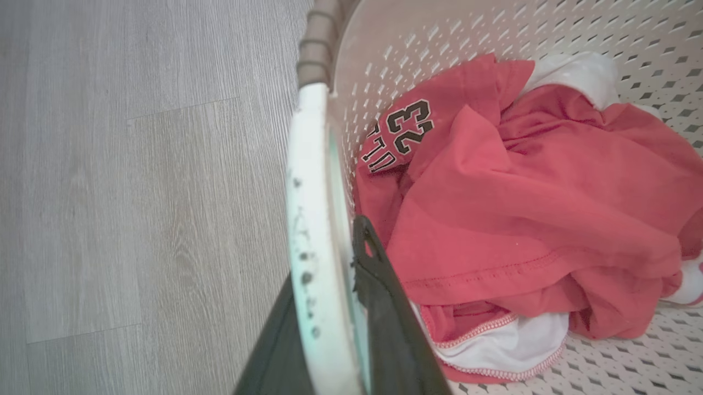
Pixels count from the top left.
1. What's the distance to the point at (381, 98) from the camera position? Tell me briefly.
Roughly 6.6 inches from the viewpoint.
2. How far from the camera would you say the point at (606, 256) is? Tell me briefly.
Roughly 5.5 inches.
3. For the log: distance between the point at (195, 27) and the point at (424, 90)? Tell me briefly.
Roughly 18.1 inches in a straight line.
